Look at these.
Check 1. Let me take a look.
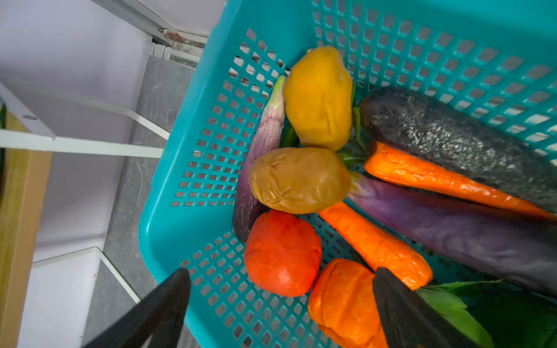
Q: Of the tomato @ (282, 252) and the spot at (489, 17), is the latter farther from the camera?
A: No
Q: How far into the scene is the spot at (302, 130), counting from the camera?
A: 166 mm
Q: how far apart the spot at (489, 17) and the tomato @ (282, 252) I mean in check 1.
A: 173 mm
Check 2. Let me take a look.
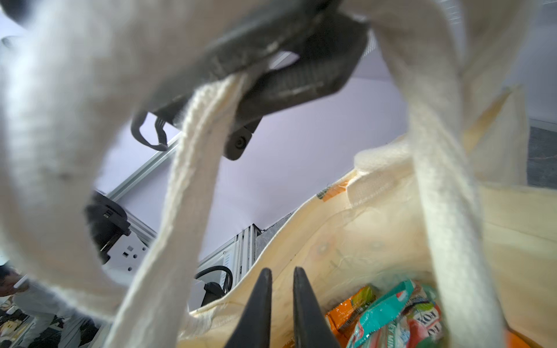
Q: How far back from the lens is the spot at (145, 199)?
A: 650 mm
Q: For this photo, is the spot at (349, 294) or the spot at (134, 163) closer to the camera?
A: The spot at (349, 294)
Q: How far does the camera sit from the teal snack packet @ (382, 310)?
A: 221 mm
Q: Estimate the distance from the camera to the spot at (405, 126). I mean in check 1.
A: 135 mm
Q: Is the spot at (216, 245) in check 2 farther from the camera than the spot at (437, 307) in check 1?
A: Yes
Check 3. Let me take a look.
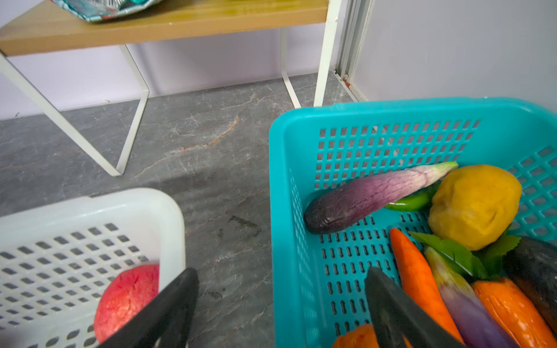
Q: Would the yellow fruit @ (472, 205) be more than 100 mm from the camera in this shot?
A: Yes
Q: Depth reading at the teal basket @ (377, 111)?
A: 184 mm
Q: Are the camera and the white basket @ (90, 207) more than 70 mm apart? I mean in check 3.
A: Yes
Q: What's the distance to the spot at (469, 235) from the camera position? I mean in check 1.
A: 133 mm
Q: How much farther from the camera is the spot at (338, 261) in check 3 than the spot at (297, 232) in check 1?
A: 33 mm
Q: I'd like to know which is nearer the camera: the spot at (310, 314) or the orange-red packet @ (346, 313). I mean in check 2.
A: The spot at (310, 314)
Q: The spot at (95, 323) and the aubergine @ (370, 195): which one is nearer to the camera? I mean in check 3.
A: The spot at (95, 323)
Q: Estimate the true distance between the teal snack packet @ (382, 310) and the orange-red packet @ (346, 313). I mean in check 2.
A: 44 mm
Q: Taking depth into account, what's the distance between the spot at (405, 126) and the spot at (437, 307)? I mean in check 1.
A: 136 mm
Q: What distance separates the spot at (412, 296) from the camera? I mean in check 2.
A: 222 mm
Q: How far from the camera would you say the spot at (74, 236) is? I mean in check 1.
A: 381 mm
